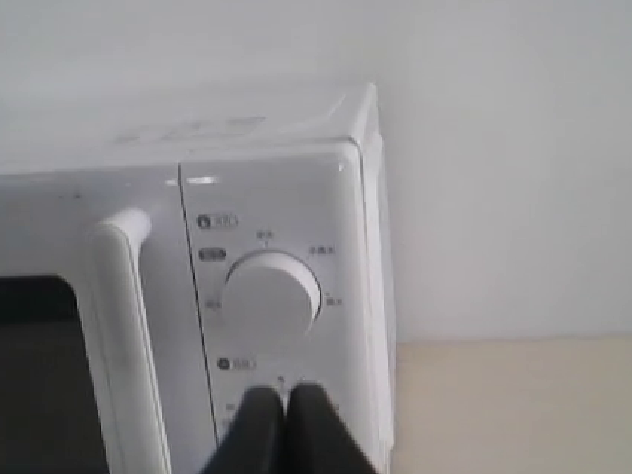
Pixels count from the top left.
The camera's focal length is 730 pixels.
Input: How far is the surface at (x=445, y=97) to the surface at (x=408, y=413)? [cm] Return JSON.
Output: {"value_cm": 26.7}
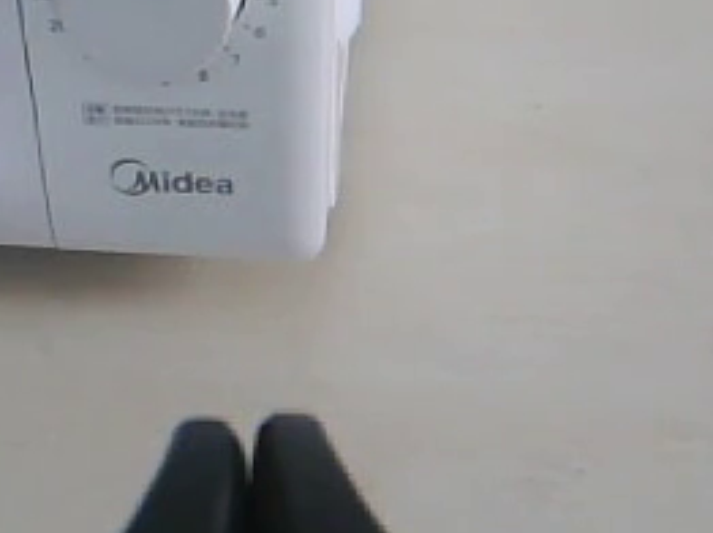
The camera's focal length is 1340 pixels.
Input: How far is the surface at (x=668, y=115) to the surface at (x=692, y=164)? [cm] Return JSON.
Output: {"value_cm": 3.1}
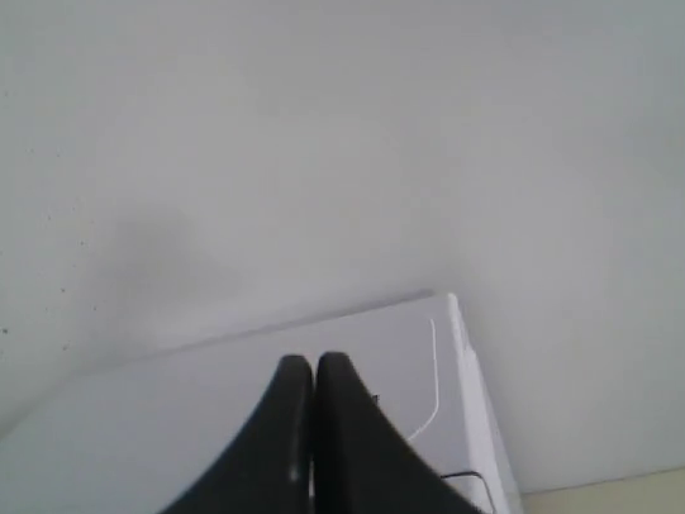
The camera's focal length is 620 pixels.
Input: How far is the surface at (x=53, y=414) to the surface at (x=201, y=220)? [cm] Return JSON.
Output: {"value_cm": 24.4}
